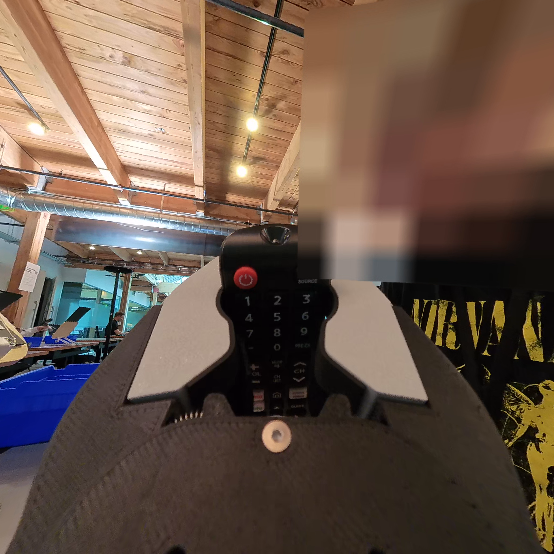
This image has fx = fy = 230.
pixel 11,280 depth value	3.46 m
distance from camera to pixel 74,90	2.34 m
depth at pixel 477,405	0.06 m
